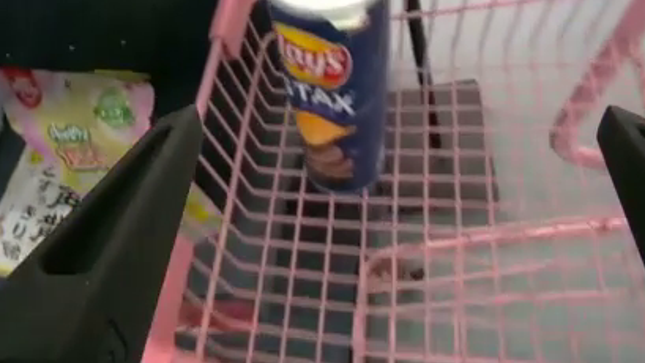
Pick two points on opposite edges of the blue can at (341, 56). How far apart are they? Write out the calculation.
Real span ≈ 6.3 cm
Endpoints: (279, 54), (388, 58)
Span in pixels = √((388 - 279)² + (58 - 54)²) = 109 px
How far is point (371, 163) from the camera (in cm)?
39.8
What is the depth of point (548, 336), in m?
0.841
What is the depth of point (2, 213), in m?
0.563
